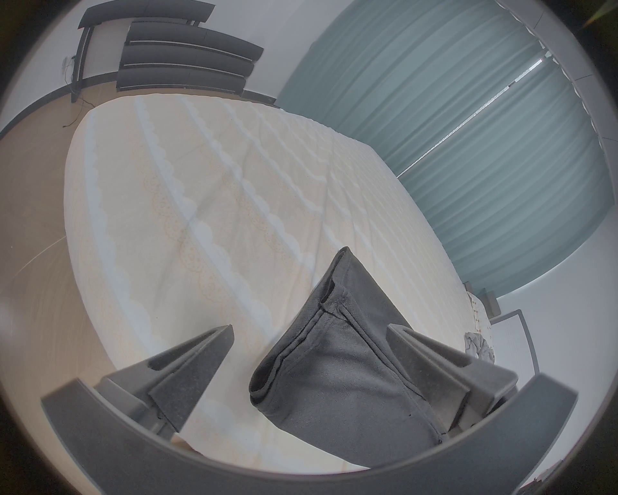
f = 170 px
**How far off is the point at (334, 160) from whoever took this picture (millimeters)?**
about 404 millimeters

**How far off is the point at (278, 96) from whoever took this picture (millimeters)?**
about 1566 millimeters

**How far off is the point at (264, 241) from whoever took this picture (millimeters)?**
about 160 millimeters

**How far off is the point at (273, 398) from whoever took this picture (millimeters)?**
about 92 millimeters

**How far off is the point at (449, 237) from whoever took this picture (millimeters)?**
about 1262 millimeters

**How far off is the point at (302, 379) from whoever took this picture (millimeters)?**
about 110 millimeters

